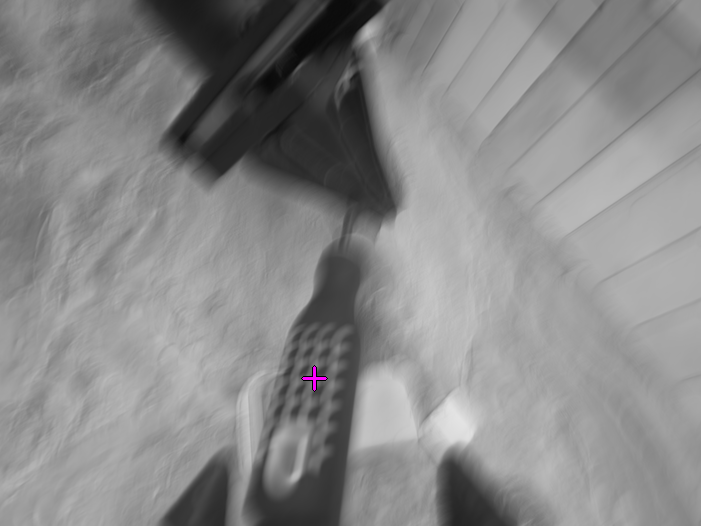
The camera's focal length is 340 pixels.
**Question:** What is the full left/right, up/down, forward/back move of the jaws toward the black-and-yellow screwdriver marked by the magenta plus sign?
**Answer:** 0.005 m to the left, then 0.016 m up, then 0.016 m forward

